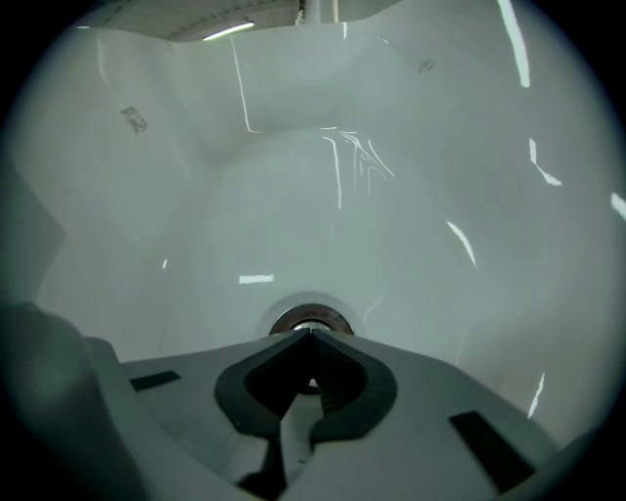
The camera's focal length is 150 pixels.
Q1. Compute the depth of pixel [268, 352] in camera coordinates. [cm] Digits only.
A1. 7.4

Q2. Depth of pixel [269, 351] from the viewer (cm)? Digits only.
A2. 7.5

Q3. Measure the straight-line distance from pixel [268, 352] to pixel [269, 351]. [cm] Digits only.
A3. 0.1

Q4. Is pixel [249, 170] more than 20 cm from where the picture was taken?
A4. Yes.

